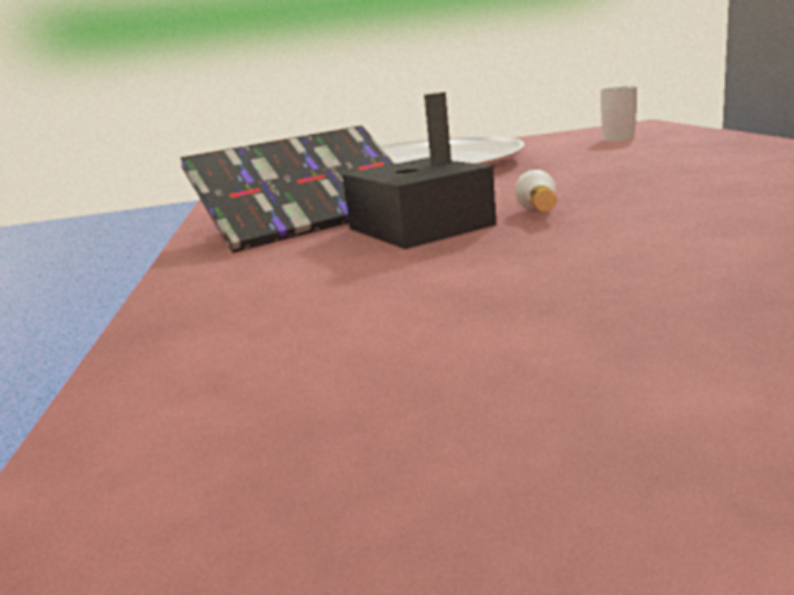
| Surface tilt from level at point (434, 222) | 90° |
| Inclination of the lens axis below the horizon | 20° |
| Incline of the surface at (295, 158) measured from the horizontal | 34° |
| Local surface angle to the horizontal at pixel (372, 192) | 90° |
